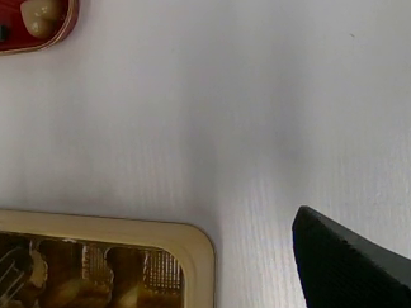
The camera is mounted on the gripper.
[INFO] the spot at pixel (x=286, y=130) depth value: 28.8 centimetres
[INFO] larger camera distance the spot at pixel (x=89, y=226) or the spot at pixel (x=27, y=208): The spot at pixel (x=27, y=208)
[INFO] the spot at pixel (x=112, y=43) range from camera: 31.3 centimetres
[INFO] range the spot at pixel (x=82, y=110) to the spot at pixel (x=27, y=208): 8.0 centimetres
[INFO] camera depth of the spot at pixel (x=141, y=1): 30.7 centimetres
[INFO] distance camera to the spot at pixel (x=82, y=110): 32.1 centimetres
